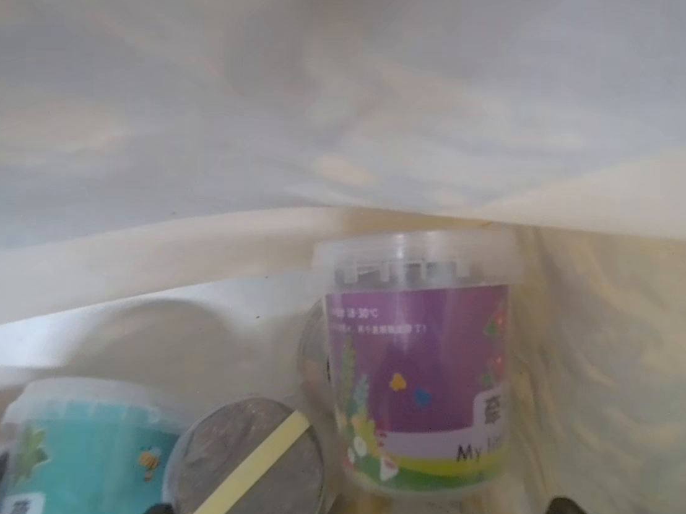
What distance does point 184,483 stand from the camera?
0.448 feet

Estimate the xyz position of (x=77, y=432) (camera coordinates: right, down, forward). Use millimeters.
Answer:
(-88, 55, 139)

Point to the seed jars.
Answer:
(415, 368)

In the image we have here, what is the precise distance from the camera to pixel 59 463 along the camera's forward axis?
0.444 feet

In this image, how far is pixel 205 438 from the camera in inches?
5.71

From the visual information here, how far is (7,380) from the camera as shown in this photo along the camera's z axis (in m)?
0.184

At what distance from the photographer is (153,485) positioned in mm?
141

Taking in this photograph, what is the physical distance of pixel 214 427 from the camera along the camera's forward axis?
0.147 metres

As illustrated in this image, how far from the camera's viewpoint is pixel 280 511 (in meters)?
0.131

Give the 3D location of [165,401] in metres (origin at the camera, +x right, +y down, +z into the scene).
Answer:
(-0.065, 0.050, 0.153)

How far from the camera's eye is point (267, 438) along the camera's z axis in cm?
14.4
